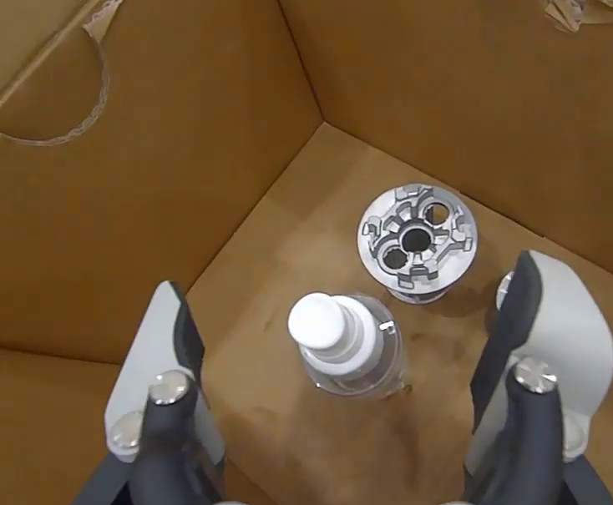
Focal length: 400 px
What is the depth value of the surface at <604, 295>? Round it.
I'd estimate 21 centimetres.
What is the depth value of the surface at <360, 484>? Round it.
I'd estimate 22 centimetres.
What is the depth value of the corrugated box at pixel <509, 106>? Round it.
I'd estimate 16 centimetres.
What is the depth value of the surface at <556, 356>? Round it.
I'd estimate 8 centimetres.
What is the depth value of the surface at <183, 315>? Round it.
I'd estimate 11 centimetres.
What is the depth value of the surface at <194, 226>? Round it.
I'd estimate 27 centimetres.
